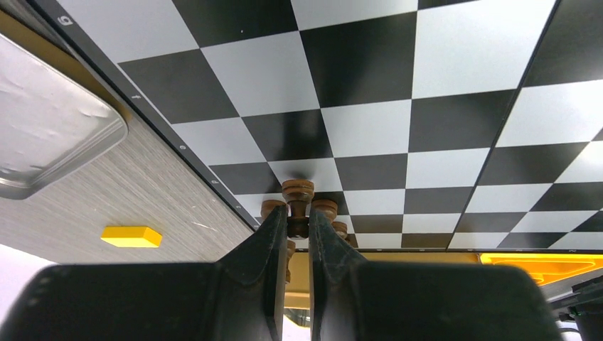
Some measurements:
1. What side-to-side motion aligns the claw with the board at pixel column 441, row 121? Measure in inches. A rough figure will do.
Best guess: 2 inches to the right.
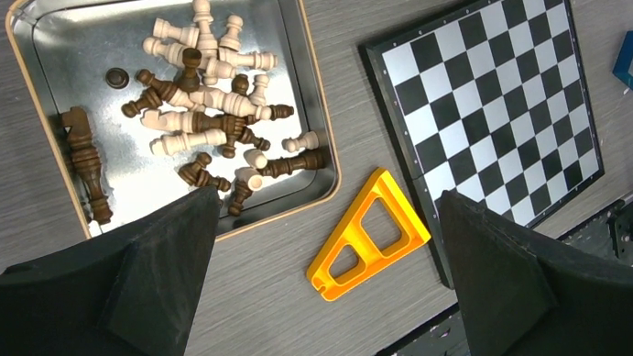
2. What side-to-side motion aligns the claw with the board at pixel column 496, row 98? Measure in inches. A rough figure will do.
Best guess: 7 inches to the right.
